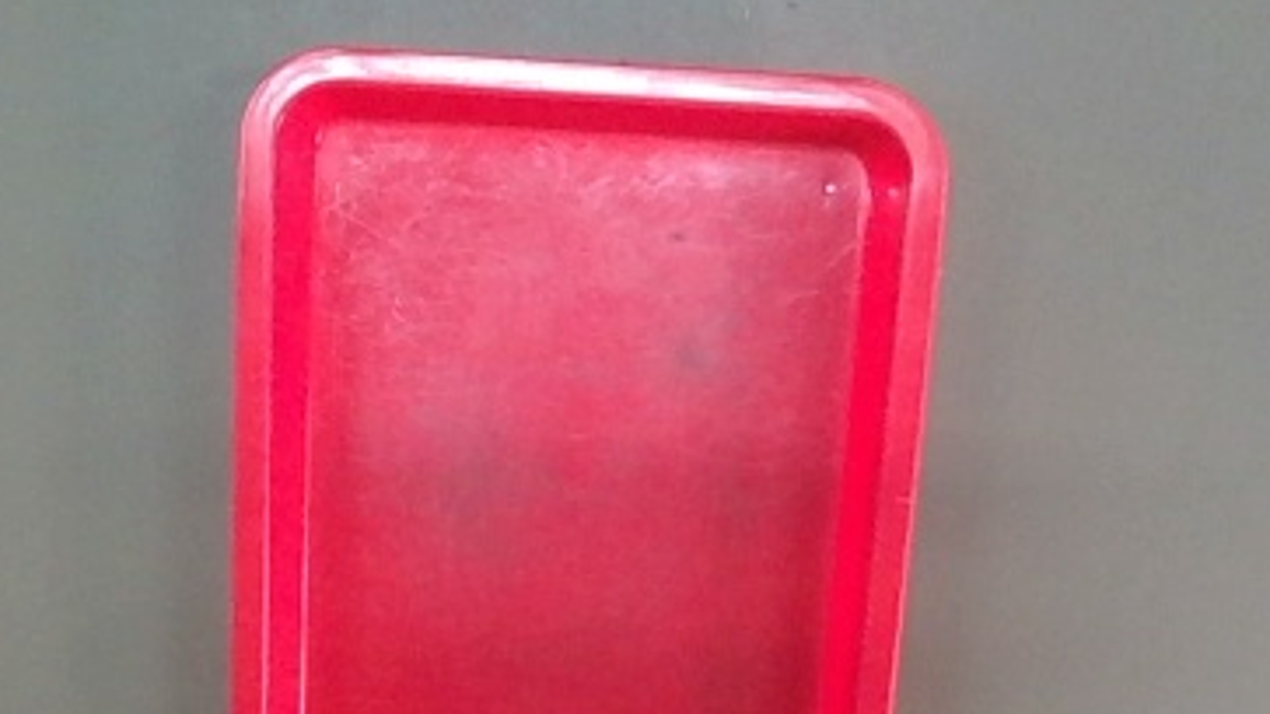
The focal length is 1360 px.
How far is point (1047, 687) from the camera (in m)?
0.563
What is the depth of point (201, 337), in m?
0.545
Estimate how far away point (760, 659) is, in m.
0.563
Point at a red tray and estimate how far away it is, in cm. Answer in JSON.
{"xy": [582, 323], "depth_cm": 54.0}
